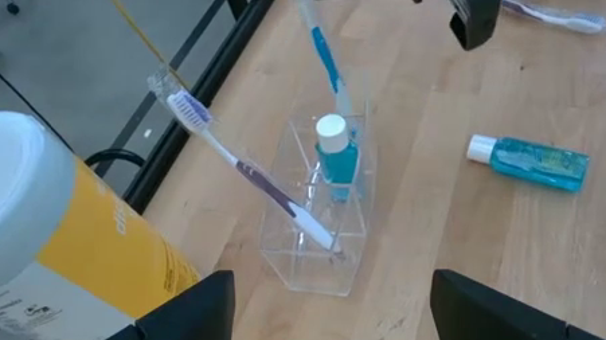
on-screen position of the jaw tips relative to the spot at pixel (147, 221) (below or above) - Below.
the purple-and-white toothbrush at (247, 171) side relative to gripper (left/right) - Left.
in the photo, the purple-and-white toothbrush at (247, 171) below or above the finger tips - Above.
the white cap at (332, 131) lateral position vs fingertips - Right by 0.8 in.
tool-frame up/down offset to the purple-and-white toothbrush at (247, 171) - Down by 1.0 in.
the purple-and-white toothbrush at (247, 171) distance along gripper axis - 8.1 in.
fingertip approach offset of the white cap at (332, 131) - 9.1 in.
